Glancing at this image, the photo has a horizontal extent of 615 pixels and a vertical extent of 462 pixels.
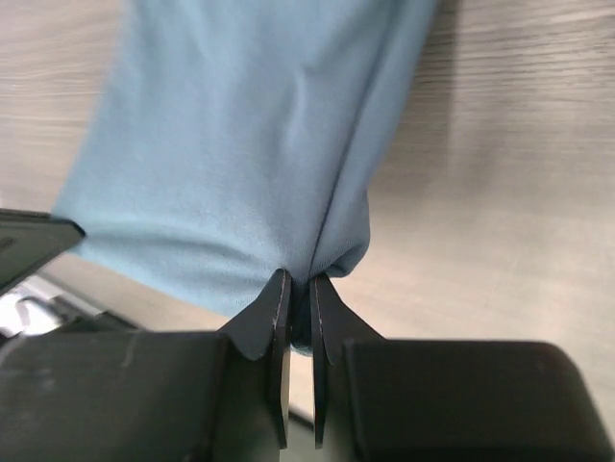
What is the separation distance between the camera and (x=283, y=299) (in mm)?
107

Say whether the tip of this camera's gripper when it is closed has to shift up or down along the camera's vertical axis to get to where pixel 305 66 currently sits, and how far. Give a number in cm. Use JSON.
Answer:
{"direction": "up", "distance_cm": 9.7}

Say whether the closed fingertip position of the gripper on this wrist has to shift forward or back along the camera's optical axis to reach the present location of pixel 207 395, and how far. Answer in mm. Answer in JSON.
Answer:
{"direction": "back", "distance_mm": 110}

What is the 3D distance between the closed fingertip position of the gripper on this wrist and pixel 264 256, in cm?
2.1

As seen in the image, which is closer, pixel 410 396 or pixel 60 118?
pixel 410 396

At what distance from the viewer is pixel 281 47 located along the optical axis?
0.197 meters

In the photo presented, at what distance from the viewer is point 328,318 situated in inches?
3.65

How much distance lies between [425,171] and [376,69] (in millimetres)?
70

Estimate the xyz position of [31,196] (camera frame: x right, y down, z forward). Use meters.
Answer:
(-0.405, -0.049, 0.543)

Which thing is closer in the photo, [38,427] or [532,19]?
[38,427]

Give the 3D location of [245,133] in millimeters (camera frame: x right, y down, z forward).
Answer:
(-33, -51, 196)

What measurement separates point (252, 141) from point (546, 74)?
13.8 centimetres

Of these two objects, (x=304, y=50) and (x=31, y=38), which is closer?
(x=304, y=50)

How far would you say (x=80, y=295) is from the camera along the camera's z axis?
1.796 feet

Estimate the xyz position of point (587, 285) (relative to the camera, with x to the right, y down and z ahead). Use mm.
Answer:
(133, 26, 178)

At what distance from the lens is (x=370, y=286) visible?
0.249m

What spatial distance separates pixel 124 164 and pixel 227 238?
0.111 m

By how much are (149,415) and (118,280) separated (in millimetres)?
485

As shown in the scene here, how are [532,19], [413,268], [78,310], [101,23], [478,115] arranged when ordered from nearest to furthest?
1. [532,19]
2. [478,115]
3. [413,268]
4. [101,23]
5. [78,310]

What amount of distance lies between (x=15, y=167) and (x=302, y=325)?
0.613m

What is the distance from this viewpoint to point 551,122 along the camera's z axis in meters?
0.167

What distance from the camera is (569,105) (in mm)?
162

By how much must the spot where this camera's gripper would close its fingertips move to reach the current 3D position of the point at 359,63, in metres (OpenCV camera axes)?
(0.025, -0.090, 0.012)

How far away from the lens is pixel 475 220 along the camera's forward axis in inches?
7.83

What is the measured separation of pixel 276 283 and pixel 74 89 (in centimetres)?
39.0

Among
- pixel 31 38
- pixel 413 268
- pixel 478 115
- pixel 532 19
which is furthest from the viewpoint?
pixel 31 38

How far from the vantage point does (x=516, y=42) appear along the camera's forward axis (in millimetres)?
166
